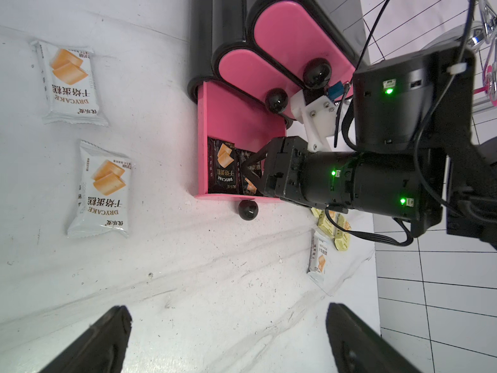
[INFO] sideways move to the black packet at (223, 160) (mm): right 7
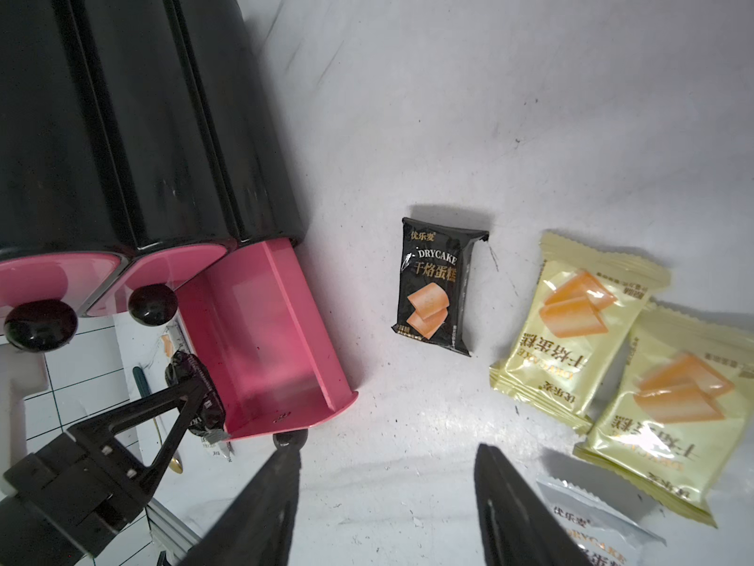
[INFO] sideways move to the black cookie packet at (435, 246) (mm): right 24
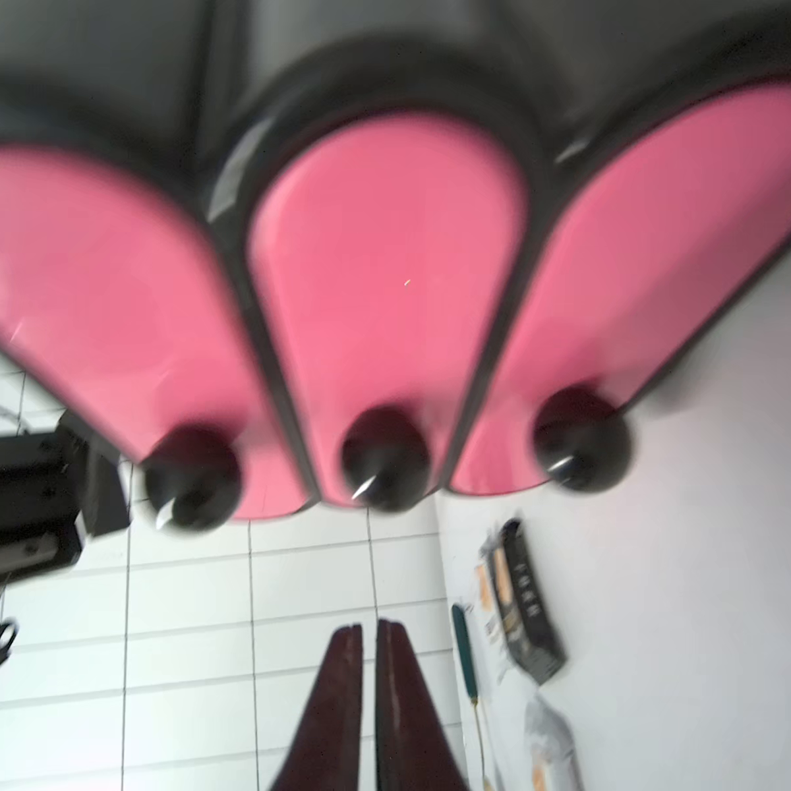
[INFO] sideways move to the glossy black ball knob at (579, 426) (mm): right 53
